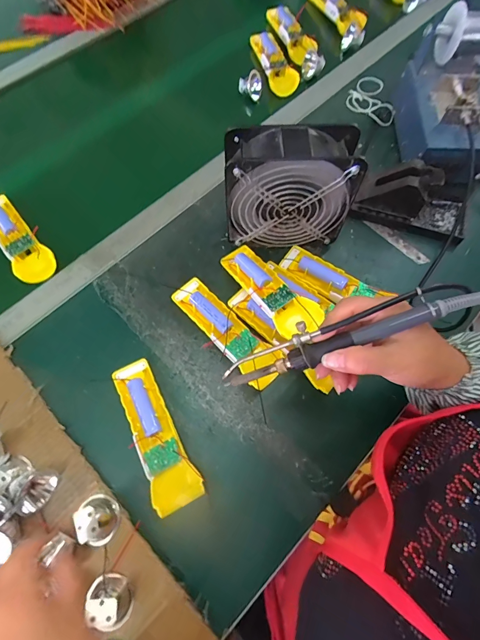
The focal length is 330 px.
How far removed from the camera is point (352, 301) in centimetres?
25.7

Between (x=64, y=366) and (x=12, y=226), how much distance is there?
213 millimetres

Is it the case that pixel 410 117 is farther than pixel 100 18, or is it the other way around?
pixel 100 18

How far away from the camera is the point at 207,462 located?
0.370m

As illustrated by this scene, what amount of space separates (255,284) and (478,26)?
46.6cm

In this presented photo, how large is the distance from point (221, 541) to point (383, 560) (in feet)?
0.668

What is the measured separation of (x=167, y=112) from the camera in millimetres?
1286

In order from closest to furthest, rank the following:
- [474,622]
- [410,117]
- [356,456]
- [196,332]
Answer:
[474,622], [356,456], [196,332], [410,117]

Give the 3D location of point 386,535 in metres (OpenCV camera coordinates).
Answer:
(0.091, 0.135, 0.209)

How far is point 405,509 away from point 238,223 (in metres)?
0.336

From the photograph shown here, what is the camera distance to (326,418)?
38.7 cm

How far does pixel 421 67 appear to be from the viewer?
503 mm

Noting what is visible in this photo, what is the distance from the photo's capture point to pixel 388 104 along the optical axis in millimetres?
562

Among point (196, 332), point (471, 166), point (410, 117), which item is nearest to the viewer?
point (196, 332)

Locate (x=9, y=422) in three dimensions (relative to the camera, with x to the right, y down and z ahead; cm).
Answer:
(-26.0, 11.5, 37.6)

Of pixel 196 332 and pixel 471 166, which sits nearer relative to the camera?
pixel 196 332

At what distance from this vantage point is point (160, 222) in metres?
0.491

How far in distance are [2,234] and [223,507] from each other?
1.478 feet

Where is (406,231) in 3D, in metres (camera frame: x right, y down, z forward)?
(0.237, -0.127, 0.476)

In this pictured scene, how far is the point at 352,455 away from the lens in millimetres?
370

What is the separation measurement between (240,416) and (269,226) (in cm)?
23.6

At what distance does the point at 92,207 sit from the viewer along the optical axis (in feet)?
4.337

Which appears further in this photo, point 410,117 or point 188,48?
point 188,48
